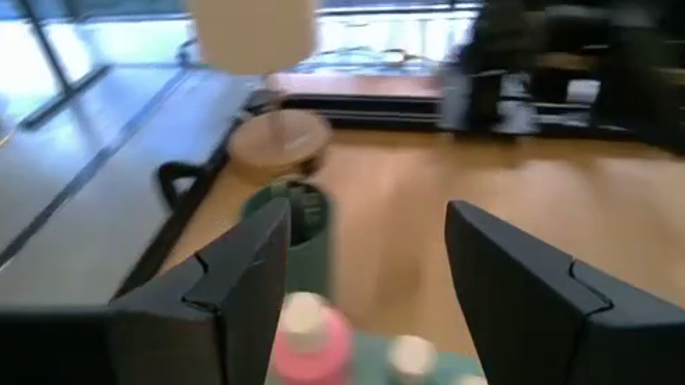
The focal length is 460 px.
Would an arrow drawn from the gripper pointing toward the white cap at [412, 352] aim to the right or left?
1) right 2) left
1)
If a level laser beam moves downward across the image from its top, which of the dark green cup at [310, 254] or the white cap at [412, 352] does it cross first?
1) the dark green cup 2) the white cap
1)
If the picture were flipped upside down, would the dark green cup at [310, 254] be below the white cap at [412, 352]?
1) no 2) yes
2)
